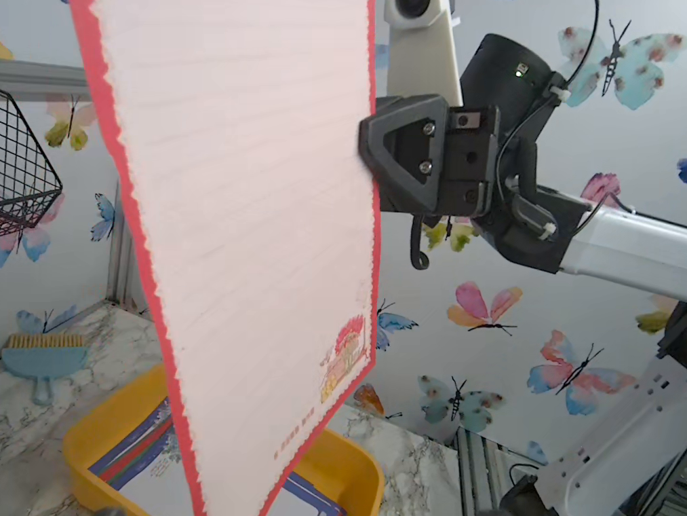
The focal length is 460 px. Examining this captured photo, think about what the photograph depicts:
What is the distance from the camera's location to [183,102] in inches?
4.59

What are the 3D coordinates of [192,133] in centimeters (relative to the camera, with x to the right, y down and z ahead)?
(-4.1, -3.1, 12.1)

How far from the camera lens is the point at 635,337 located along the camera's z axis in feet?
2.53

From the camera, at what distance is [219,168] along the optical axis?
0.13 m

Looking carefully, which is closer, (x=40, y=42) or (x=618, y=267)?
(x=618, y=267)

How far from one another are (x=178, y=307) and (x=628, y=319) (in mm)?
809

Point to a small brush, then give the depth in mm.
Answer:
[45,357], 657 mm

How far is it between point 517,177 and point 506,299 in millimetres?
478

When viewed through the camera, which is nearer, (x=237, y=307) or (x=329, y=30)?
(x=237, y=307)

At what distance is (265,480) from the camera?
7.32 inches

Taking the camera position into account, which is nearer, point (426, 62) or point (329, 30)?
point (329, 30)

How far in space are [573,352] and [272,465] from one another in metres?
0.73

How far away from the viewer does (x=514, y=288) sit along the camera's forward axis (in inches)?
30.92

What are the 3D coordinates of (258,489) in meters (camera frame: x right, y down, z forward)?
(-0.035, 0.088, 0.181)

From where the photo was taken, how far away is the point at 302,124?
6.69 inches

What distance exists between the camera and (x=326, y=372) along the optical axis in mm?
224

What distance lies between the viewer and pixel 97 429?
0.52 meters

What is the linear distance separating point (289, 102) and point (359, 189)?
0.230ft
